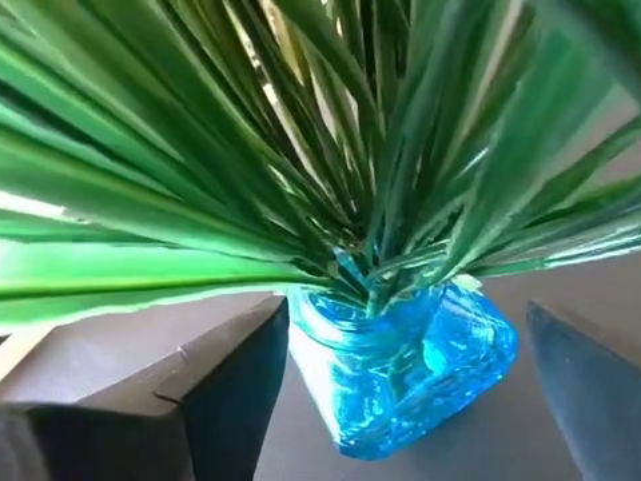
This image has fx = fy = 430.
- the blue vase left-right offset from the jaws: 0.009m to the left
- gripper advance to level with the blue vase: 0.029m
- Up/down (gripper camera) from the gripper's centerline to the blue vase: Down
